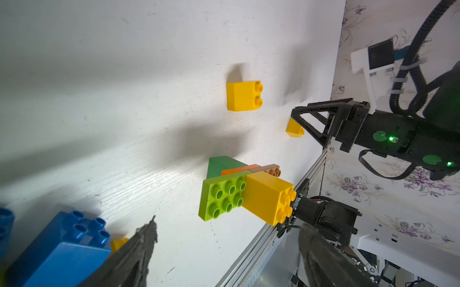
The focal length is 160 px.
> Check: the loose yellow brick lies to the left of the end effector? (Y/N)
N.
> How far does the hand need to go straight ahead to be even with the loose yellow brick? Reply in plain English.
I'd say 13.2 cm.
> Camera frame question: should the TCP go up or down to point at the loose yellow brick? Reply in plain English.
I'd say up.
